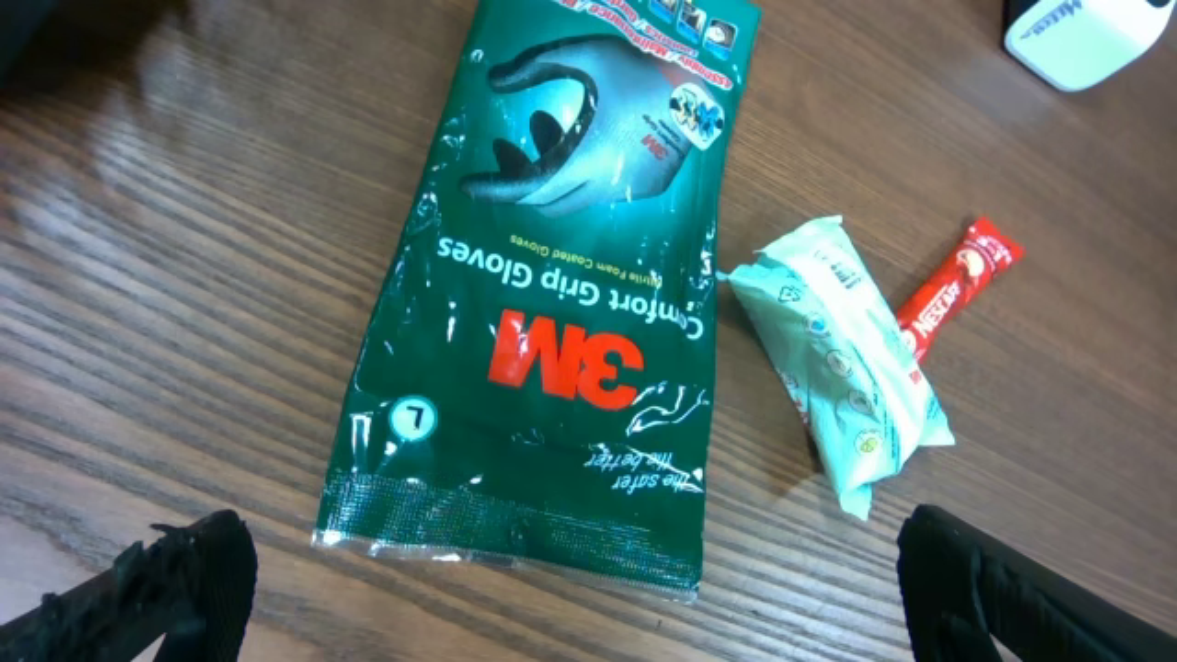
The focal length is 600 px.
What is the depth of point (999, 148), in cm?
40.4
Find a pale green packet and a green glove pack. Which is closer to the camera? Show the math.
Pale green packet: pixel (806, 291), depth ~ 25.5 cm
Green glove pack: pixel (521, 453), depth ~ 21.4 cm
Compare the depths: 21.4 < 25.5
Closer: green glove pack
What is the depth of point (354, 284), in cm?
22.0
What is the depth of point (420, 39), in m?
0.255
